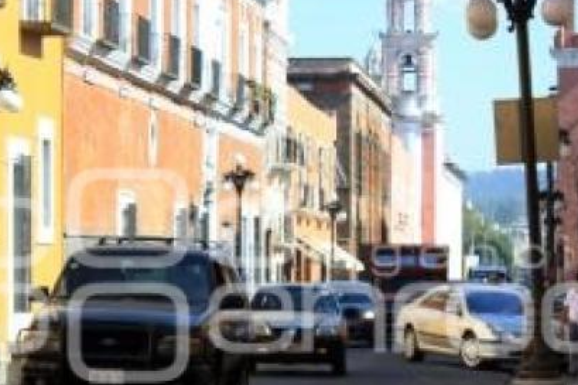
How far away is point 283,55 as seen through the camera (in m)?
76.2

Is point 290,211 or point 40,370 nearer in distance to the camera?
point 40,370

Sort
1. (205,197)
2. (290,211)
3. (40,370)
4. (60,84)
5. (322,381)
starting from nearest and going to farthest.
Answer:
(40,370) → (322,381) → (60,84) → (205,197) → (290,211)

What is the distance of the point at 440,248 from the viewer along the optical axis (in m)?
68.6

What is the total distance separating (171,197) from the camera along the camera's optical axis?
5223 cm

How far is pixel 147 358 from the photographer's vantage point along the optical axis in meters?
19.9

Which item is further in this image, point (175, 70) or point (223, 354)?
point (175, 70)

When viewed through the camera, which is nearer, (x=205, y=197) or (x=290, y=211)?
(x=205, y=197)

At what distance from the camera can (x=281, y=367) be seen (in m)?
36.5

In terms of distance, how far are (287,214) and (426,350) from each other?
3706 cm

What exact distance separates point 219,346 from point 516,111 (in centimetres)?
422

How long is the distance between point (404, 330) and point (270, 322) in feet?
25.0

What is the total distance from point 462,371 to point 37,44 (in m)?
10.1

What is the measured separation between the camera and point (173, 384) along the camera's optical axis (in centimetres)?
1991

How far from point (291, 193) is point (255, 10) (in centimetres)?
1169

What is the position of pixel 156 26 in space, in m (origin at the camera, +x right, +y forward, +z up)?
(-3.23, 50.52, 4.04)

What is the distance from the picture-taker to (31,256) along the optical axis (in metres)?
39.0

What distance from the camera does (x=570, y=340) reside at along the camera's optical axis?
36339 millimetres

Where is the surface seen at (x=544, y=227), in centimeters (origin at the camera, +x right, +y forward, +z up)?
(719, 5767, -97)

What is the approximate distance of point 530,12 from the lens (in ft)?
72.7

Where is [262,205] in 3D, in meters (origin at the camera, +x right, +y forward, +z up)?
(-0.90, 69.23, -0.45)

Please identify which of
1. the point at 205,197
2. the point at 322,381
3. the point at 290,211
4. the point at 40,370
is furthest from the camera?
the point at 290,211

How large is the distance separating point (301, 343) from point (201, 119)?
79.3 feet
